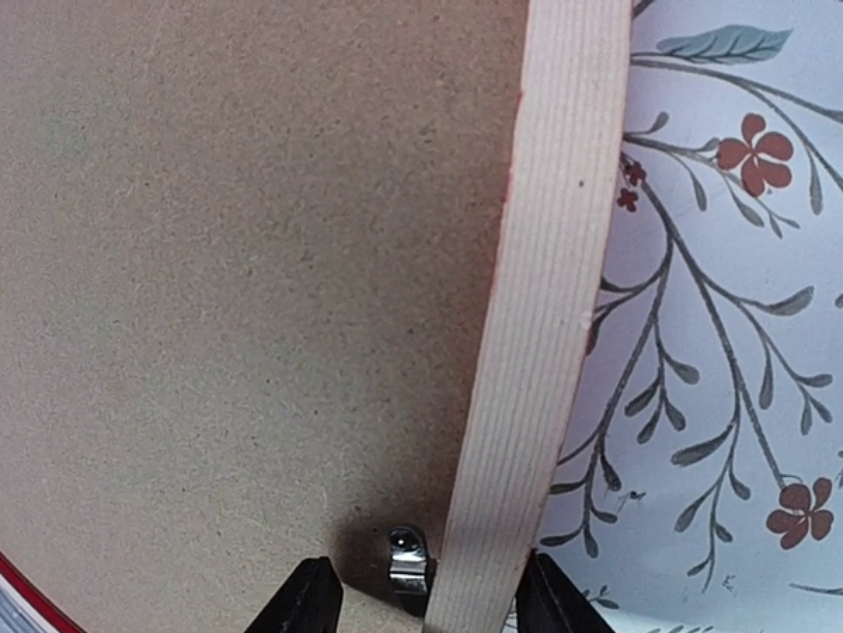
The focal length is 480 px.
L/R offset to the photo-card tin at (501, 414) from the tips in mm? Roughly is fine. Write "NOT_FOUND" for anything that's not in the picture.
NOT_FOUND
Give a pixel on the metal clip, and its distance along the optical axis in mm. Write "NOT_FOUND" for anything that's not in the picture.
(407, 550), 104 mm
